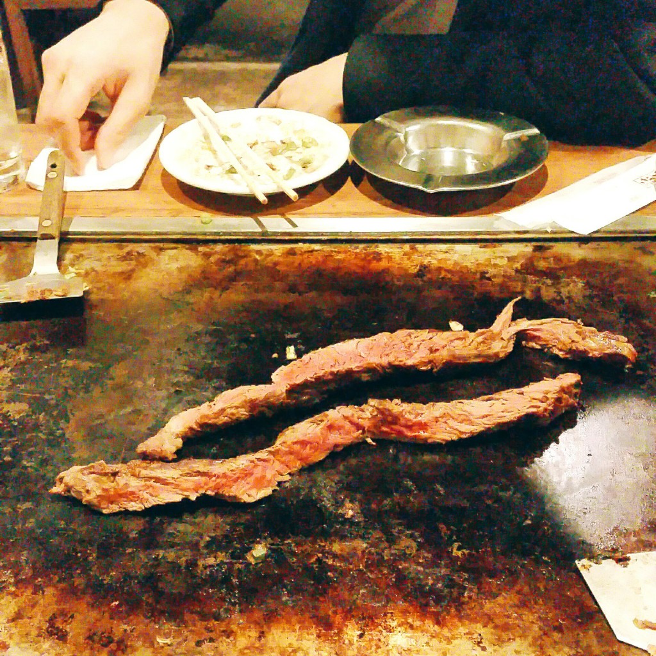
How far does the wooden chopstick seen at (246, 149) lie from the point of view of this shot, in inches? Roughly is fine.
30 inches.
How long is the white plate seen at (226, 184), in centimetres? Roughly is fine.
16 centimetres.
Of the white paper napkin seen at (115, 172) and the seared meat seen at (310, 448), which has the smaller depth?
The seared meat.
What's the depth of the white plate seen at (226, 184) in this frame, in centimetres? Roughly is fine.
72 centimetres.
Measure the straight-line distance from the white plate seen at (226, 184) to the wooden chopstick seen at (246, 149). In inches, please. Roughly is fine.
2 inches.
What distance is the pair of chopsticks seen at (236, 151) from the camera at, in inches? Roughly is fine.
30 inches.
